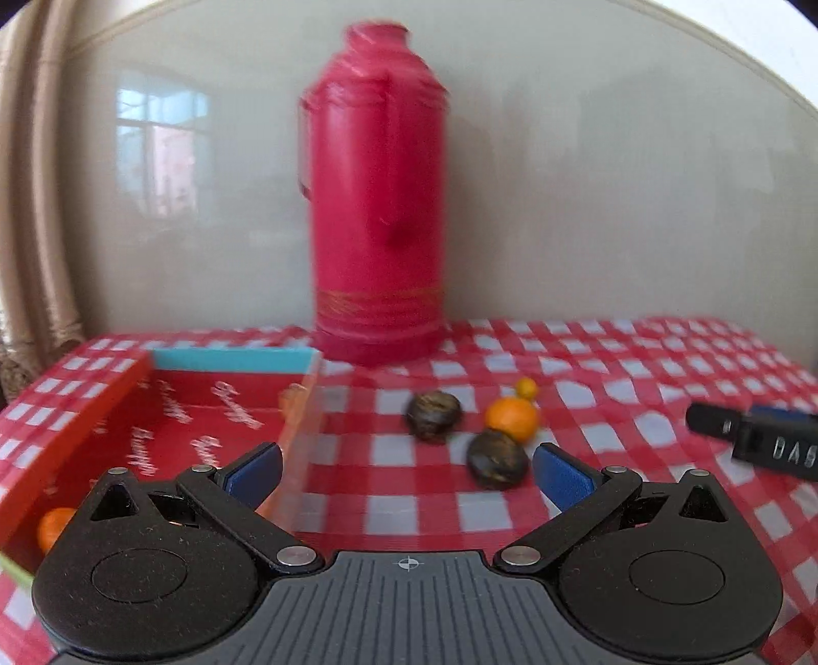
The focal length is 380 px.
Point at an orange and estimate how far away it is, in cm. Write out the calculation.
Position in the image: (515, 416)
Endpoints: (491, 405), (537, 429)
Span in the image = sqrt((537 - 491)^2 + (429 - 405)^2) = 52 px
Real span ≈ 3.8 cm
Distance from the camera = focal length * real span / span in the image = 380 * 3.8 / 52 = 27.8 cm
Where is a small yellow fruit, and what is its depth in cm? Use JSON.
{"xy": [524, 384], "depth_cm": 32.6}
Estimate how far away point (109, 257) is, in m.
0.472
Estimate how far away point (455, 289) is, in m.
0.517
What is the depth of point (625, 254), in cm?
49.7
